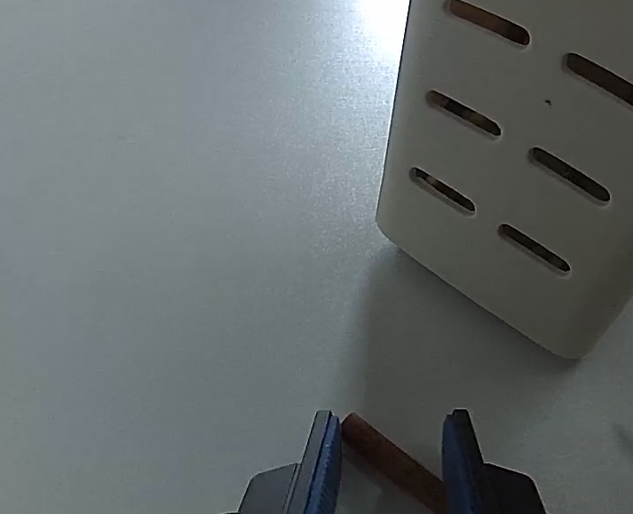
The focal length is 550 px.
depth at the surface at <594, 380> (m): 0.142
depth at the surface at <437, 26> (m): 0.110
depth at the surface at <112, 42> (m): 0.262
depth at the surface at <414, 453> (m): 0.129
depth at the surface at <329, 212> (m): 0.182
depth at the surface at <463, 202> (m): 0.139
